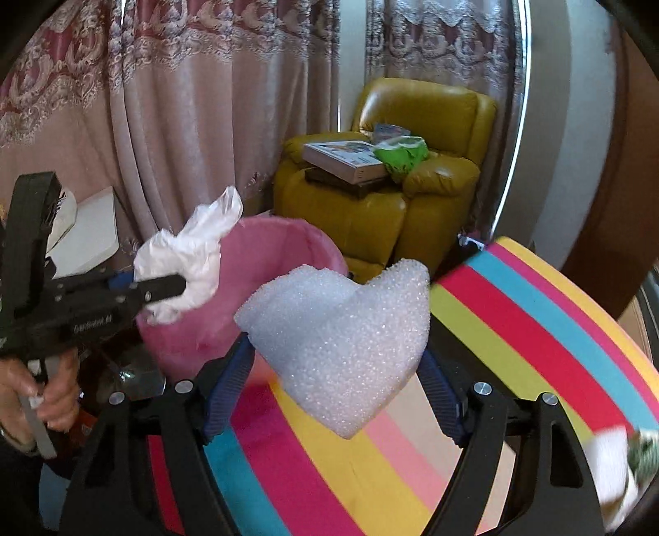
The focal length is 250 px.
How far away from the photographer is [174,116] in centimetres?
69.1

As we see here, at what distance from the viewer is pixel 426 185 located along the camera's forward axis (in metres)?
0.808

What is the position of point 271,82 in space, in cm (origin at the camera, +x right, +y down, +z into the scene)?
(-30.4, -95.0, 99.1)

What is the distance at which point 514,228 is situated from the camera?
121.8 centimetres

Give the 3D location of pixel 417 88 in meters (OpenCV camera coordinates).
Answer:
(0.483, -1.044, 1.110)

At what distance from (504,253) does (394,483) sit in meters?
0.357

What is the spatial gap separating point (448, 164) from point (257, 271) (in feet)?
2.763

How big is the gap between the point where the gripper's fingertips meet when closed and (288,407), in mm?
95

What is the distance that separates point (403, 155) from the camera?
1004 millimetres

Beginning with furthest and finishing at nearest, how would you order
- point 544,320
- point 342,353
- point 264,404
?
point 544,320 > point 264,404 > point 342,353

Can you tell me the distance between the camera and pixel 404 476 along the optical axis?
133mm

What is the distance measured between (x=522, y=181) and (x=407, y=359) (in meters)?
1.516

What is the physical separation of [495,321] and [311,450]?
0.228 m

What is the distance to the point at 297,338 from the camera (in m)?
0.096

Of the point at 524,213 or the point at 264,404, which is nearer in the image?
the point at 264,404

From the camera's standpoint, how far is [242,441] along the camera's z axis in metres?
0.154

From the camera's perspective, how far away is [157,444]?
0.136m

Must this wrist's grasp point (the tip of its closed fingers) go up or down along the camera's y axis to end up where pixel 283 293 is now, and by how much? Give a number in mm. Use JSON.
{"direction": "up", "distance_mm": 27}

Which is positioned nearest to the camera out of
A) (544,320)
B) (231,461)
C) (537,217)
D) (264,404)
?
(231,461)

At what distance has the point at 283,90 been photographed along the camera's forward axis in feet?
3.545

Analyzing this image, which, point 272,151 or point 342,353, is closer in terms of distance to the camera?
point 342,353

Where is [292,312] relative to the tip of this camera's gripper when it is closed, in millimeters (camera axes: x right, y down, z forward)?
(-18, -19, -22)

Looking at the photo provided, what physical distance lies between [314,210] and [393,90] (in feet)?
3.097

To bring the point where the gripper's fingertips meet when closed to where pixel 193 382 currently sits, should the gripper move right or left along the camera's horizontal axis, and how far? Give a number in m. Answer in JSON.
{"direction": "left", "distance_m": 0.048}

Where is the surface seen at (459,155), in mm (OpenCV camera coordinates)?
(668, -614, 1117)

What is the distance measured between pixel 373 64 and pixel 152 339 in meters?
1.947
